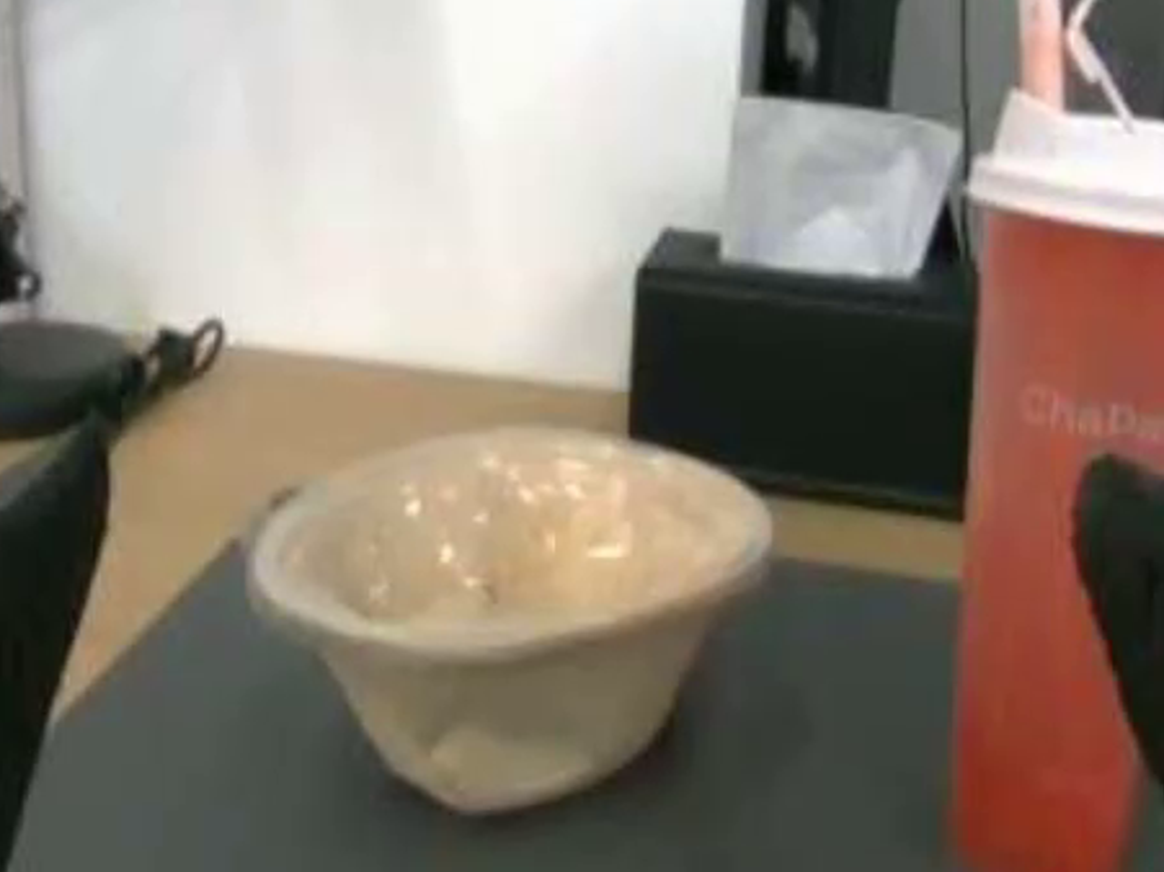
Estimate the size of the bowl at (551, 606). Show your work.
Real size ≈ 13.5 cm
Endpoints: (418, 446), (656, 731)
Size in the image = √((656 - 418)² + (731 - 446)²) = 371 px
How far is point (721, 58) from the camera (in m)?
0.83
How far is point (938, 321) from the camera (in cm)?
67.7
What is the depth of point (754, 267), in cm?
72.4
